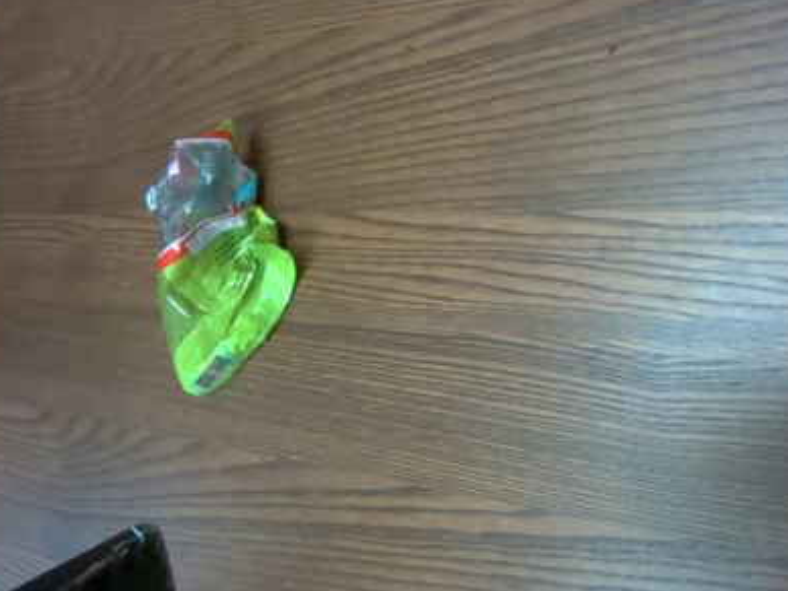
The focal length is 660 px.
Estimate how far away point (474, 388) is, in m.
0.380
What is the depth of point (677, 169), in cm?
33.5
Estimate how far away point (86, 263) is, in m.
0.526
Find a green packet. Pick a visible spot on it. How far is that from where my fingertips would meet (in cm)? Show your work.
Where the fingertips would meet: at (484, 561), depth ~ 9.5 cm
Green packet: at (228, 271), depth ~ 40.3 cm
Ahead = object depth - fingertip depth = 40.3 - 9.5 = 30.8 cm
Right of the fingertips ~ -15.8 cm
Down from the fingertips ~ -6.5 cm
Total distance = sqrt(ahead**2 + right**2 + down**2) = sqrt(30.8**2 + (-15.8)**2 + (-6.5)**2) = 35.2 cm
